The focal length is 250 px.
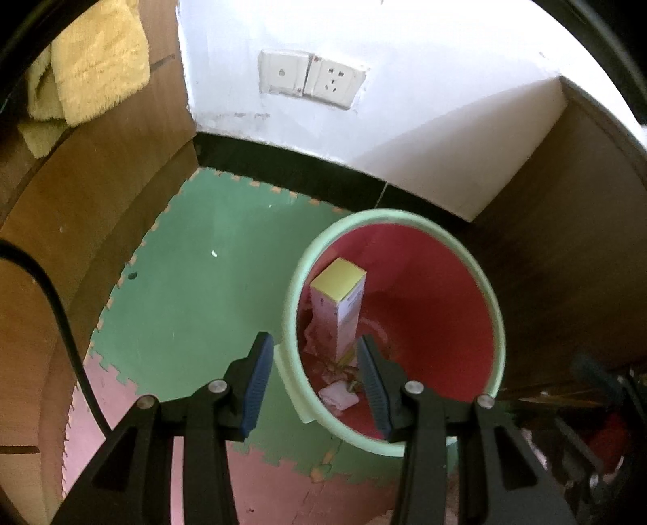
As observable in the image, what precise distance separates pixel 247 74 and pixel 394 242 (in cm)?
39.5

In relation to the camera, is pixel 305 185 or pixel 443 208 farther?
pixel 305 185

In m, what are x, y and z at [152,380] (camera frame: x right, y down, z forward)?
(-0.307, 0.200, 0.369)

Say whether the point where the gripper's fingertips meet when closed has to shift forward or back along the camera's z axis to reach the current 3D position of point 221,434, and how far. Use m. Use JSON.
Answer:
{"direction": "back", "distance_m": 0.066}

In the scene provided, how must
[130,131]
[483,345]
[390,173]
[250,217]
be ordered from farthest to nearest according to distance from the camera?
[250,217]
[390,173]
[130,131]
[483,345]

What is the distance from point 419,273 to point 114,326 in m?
0.58

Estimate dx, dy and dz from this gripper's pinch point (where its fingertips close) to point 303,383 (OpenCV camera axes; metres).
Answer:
(-0.008, 0.052, 0.054)

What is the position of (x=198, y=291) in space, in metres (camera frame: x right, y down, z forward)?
(-0.227, 0.031, 0.452)

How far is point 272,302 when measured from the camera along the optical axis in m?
0.46

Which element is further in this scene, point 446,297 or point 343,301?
point 446,297

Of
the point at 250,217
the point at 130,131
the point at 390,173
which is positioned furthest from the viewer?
the point at 250,217

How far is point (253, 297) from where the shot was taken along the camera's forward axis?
0.46m

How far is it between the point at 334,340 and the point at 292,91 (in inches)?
16.27

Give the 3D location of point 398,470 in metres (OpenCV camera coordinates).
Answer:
(0.166, 0.380, 0.352)

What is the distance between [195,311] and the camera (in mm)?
436

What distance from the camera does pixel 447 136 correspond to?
32.3cm

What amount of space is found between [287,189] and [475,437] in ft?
1.96

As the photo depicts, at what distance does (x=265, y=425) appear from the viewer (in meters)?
0.37

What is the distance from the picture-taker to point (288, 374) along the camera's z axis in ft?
0.64

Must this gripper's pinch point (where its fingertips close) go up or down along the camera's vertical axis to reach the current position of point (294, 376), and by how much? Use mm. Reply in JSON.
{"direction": "down", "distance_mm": 47}

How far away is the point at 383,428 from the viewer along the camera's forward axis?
70mm

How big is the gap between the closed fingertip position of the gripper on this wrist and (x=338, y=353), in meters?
0.23

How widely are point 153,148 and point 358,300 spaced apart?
47.0cm

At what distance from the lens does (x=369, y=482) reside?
0.34 meters

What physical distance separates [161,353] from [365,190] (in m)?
0.53

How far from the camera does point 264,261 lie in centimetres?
49.4

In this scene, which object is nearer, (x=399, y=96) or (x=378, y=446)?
(x=378, y=446)
